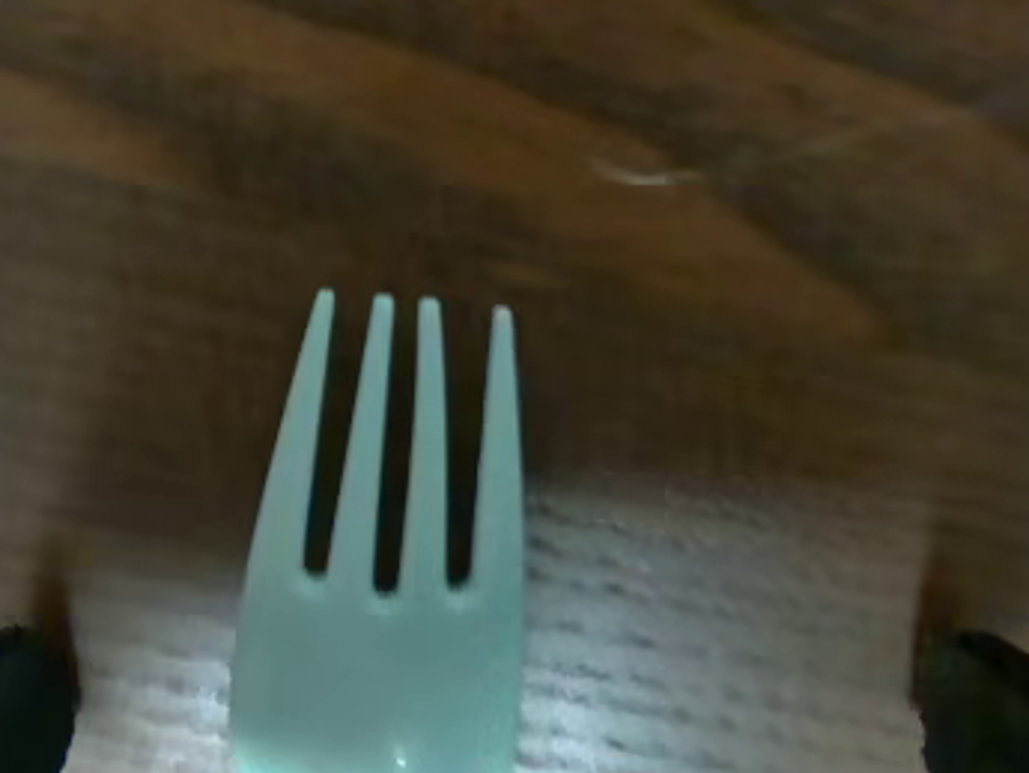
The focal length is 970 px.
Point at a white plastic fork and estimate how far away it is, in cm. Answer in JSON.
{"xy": [377, 673], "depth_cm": 8.3}
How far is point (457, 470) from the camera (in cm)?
8.8
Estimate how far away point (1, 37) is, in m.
0.08
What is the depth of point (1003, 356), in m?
0.09
